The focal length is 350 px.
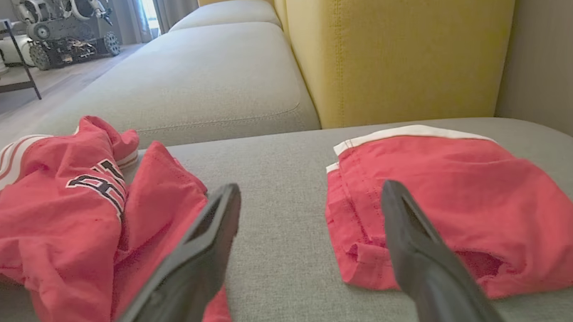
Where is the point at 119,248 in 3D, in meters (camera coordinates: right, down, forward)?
(-0.117, 0.062, 0.252)

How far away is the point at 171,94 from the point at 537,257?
658 mm

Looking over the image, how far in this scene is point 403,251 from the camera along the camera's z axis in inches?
3.21

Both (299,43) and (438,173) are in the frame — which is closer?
(438,173)

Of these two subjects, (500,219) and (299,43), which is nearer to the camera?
(500,219)

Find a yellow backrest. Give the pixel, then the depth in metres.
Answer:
(397, 3), 0.501 metres

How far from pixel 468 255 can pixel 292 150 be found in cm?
22.9

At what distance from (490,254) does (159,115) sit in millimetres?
588

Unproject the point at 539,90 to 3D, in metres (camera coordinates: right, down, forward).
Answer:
(0.387, -0.108, 0.512)

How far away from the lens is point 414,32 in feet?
1.709

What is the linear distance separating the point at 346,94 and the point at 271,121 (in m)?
0.146

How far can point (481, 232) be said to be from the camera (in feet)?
0.662

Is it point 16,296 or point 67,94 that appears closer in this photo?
point 16,296

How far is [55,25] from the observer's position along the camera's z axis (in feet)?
9.821

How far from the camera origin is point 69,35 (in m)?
3.051

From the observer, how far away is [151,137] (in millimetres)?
633

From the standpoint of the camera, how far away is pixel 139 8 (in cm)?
350.7

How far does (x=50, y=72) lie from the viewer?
2839 mm
